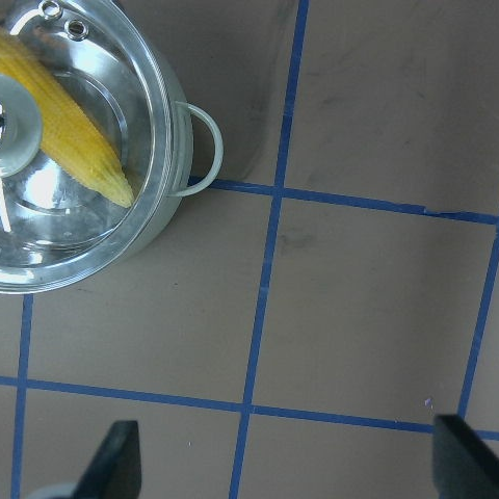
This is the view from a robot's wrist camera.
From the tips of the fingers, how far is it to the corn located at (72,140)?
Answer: 31.6 cm
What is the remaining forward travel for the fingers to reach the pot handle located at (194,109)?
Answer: 21.8 cm
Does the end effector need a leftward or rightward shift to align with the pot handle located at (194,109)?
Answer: left
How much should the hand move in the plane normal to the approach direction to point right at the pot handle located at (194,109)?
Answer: 5.2 cm to the left / 14.5 cm up
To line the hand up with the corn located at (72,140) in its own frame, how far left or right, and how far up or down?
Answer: 15.5 cm to the left / 12.5 cm up
